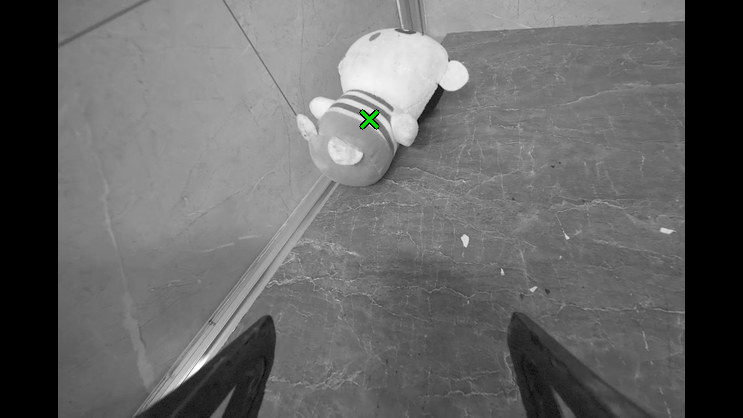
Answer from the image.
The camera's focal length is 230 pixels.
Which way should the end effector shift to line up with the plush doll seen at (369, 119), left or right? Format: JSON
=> {"answer": "left"}
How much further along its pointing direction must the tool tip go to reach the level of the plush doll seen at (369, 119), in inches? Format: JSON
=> {"answer_in": 6.1}
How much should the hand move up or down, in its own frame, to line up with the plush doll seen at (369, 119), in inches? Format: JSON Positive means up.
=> {"up_in": 2.1}
